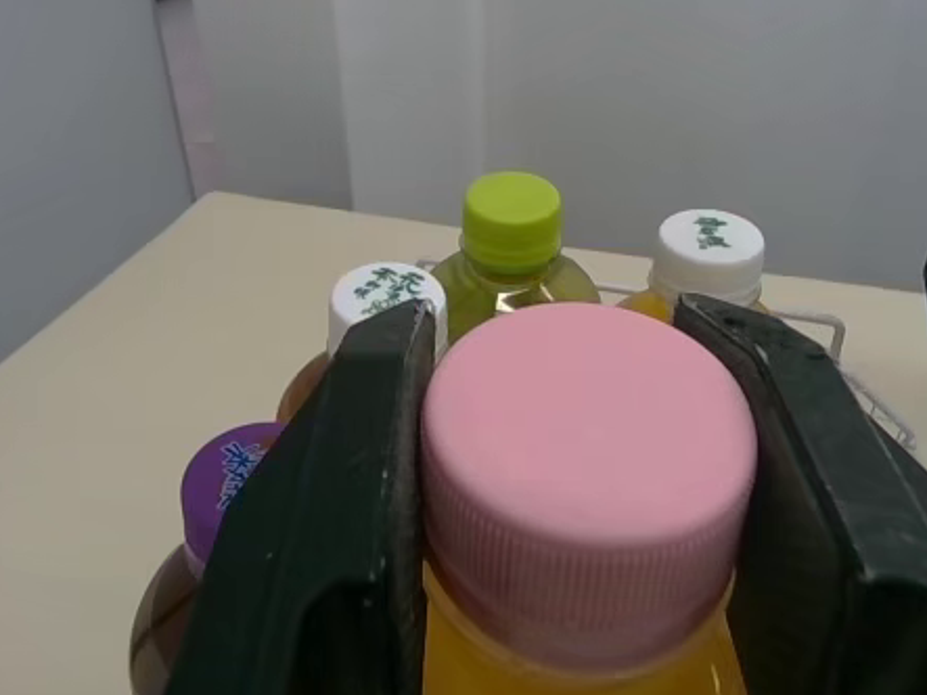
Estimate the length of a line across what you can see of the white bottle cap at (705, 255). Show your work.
True size ≈ 2.8 cm
Edge pixels: (655, 253), (761, 259)
Apparent size = sqrt((761 - 655)^2 + (259 - 253)^2) = 106 px
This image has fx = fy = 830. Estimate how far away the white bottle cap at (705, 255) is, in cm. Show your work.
Depth = focal length * true size / apparent size = 830 * 2.8 / 106 = 21.9 cm
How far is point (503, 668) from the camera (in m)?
0.08
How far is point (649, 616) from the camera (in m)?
0.07
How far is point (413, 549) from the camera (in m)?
0.07
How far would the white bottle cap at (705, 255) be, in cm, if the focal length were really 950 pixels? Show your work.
Depth = focal length * true size / apparent size = 950 * 2.8 / 106 = 25.1 cm
